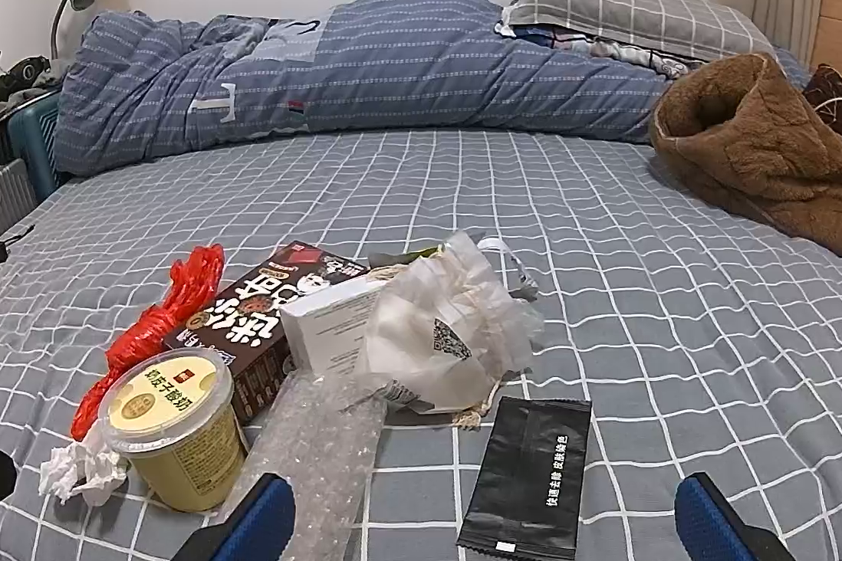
Q1. Look at the brown coat. Is the black sachet farther from the camera than that, or closer?
A1. closer

Q2. Seen from the camera, does the white plastic bag at pixel x=445, y=332 have to move closer or farther to get over to the brown coat?
A2. farther

Q3. In the picture, would the black sachet be moved right or left to get to the brown coat?
A3. right

